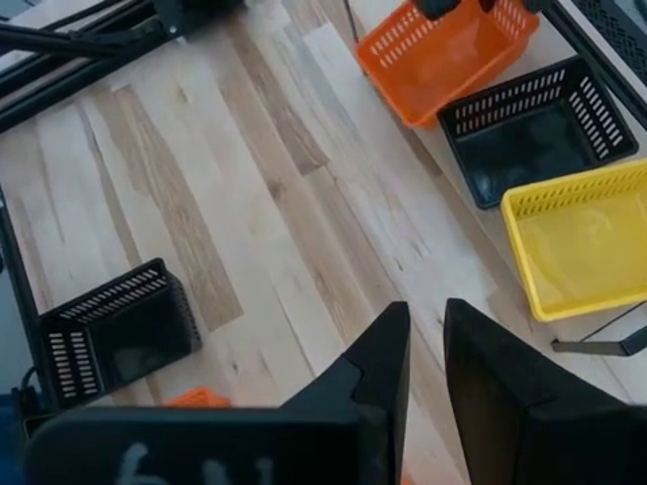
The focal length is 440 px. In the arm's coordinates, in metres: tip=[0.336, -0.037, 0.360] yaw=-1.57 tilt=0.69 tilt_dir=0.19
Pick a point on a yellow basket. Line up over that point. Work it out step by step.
Yellow basket: pixel (616, 243)
Spot straight below the gripper: (452, 368)
Offset right in the picture ~ 0.159 m
Offset up in the picture ~ 0.110 m
Picture right, in the arm's axes = (cos(yaw), sin(yaw)) = (cos(-1.57), sin(-1.57)) = (0.001, -1.000)
Picture up, in the arm's axes = (-sin(yaw), cos(yaw)) = (1.000, 0.001)
Move = offset right * picture right + offset up * picture up = 0.159 * (0.001, -1.000) + 0.110 * (1.000, 0.001) = (0.110, -0.159) m
New position = tip + move = (0.336, -0.037) + (0.110, -0.159) = (0.446, -0.196) m
Length of the move = sqrt(0.110**2 + (-0.159)**2) = 0.193 m
Lined up already (within 0.02 m)? 0.193 >= 0.02, so no
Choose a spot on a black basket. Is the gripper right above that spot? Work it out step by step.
Black basket: pixel (542, 128)
Spot straight below the gripper: (452, 368)
Offset right in the picture ~ 0.108 m
Offset up in the picture ~ 0.246 m
Picture right, in the arm's axes = (cos(yaw), sin(yaw)) = (cos(-1.57), sin(-1.57)) = (0.001, -1.000)
Picture up, in the arm's axes = (-sin(yaw), cos(yaw)) = (1.000, 0.001)
Move = offset right * picture right + offset up * picture up = 0.108 * (0.001, -1.000) + 0.246 * (1.000, 0.001) = (0.246, -0.108) m
New position = tip + move = (0.336, -0.037) + (0.246, -0.108) = (0.582, -0.145) m
Length of the move = sqrt(0.246**2 + (-0.108)**2) = 0.269 m
Lined up (within 0.02 m)? 0.269 >= 0.02, so no
